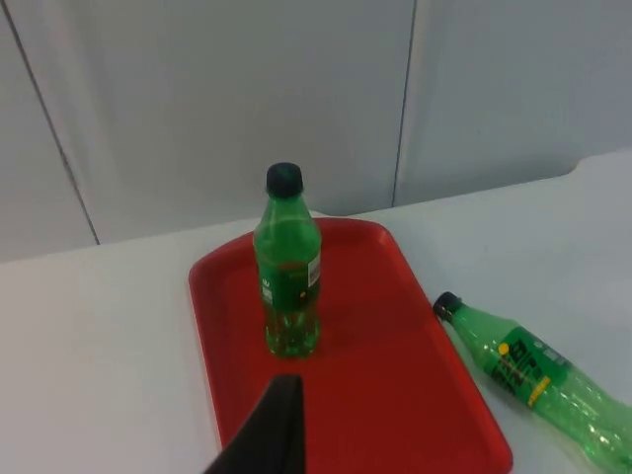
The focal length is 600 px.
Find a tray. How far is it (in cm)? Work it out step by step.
Pixel: (395, 395)
Endpoints: (210, 387), (449, 338)
Size in the image = sqrt((449 - 210)^2 + (387 - 338)^2) = 244 px
Physical size: about 25.6 cm
Depth = focal length * physical size / size in the image = 600 * 25.6 / 244 = 63.0 cm
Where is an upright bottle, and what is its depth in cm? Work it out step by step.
Pixel: (288, 267)
Endpoints: (256, 260), (320, 260)
Size in the image = 320 - 256 = 64 px
Physical size: about 5.7 cm
Depth = focal length * physical size / size in the image = 600 * 5.7 / 64 = 53.4 cm
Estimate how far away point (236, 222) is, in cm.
79.1
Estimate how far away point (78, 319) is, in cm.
68.1
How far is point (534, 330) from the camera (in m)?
0.68
